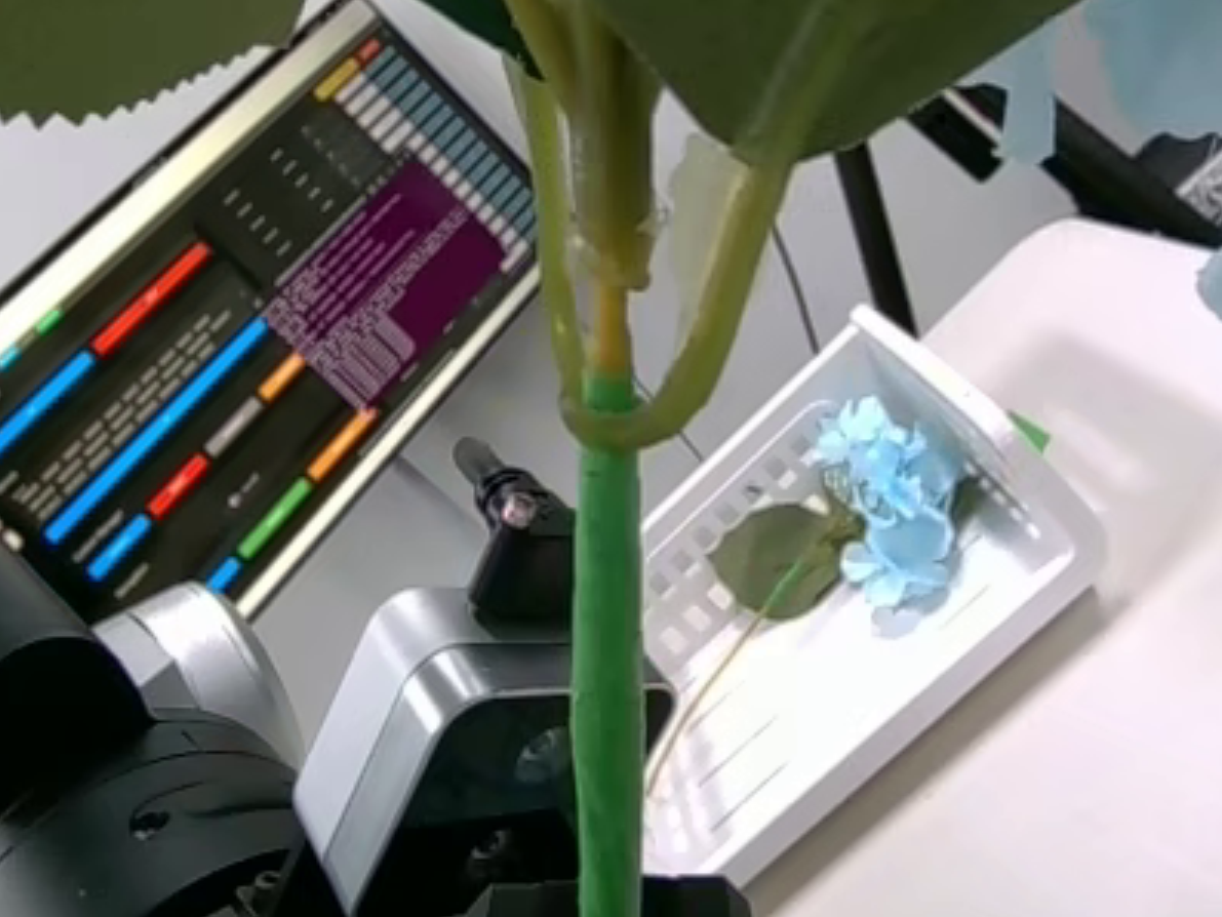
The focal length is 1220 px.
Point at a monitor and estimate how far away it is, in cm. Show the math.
Position in the image: (201, 340)
Edge pixels: (107, 205), (350, 479)
Size in pixels = sqrt((350 - 107)^2 + (479 - 205)^2) = 366 px
Actual size ≈ 59.1 cm
Depth = focal length * actual size / size in pixels = 1220 * 59.1 / 366 = 197.0 cm
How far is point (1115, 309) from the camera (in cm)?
87.0
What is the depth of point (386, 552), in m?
2.492
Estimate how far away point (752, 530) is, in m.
0.906
